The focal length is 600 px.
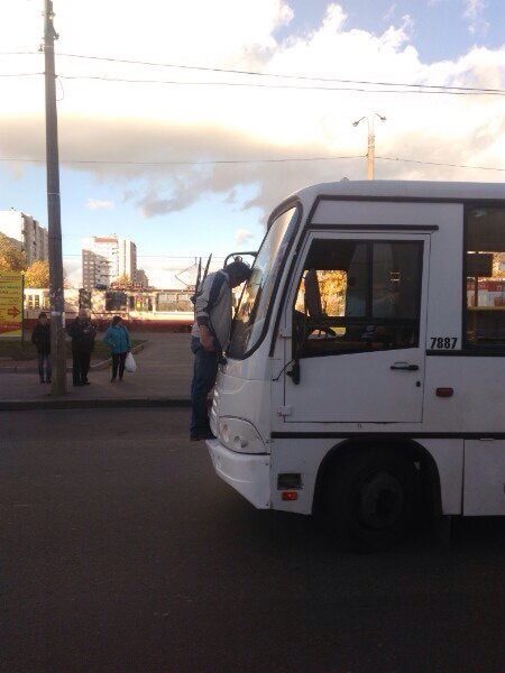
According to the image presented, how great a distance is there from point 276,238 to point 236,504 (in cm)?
254

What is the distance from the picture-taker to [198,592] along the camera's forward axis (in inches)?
149

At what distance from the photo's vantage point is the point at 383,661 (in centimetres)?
304

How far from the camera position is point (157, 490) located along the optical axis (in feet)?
19.8

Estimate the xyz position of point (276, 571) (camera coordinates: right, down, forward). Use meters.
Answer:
(0.16, 1.61, 4.11)

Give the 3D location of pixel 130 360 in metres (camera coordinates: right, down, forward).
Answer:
(-3.00, 0.60, 14.84)

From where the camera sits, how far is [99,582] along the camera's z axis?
3.92 meters

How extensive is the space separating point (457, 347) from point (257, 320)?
1.42m

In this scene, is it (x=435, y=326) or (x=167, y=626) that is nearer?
(x=167, y=626)

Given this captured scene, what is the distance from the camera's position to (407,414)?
419 centimetres

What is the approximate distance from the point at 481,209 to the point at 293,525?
2.89 m

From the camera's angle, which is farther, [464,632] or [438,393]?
[438,393]

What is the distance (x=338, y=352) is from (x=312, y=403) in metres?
0.39

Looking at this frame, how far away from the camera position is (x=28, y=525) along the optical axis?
5.01m

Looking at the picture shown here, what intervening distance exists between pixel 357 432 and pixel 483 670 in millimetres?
1603

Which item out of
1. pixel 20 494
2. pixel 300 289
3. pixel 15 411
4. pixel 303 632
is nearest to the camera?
pixel 303 632

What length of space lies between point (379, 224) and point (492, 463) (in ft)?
6.12

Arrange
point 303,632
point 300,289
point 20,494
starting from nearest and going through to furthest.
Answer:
point 303,632 < point 300,289 < point 20,494

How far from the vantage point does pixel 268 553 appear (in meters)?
4.43

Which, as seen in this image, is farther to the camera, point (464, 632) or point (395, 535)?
point (395, 535)

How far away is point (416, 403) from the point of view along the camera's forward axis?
13.8 feet

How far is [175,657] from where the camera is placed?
121 inches

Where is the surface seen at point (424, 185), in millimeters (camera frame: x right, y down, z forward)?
(1226, -1075, 4285)
